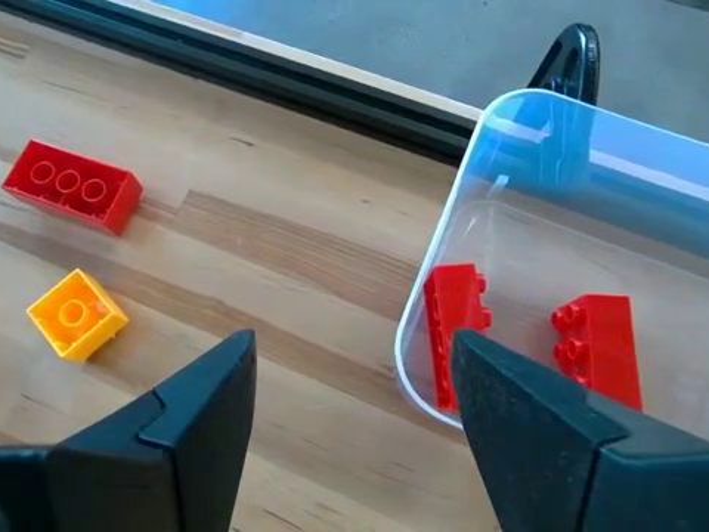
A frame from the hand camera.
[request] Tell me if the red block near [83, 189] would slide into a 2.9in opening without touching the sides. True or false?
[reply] True
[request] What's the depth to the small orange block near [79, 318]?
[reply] 23.7cm
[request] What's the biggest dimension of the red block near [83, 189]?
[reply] 6.8cm
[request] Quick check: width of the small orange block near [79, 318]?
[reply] 3.4cm
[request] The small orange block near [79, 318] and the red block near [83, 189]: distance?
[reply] 6.9cm
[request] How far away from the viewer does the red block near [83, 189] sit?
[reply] 25.4cm
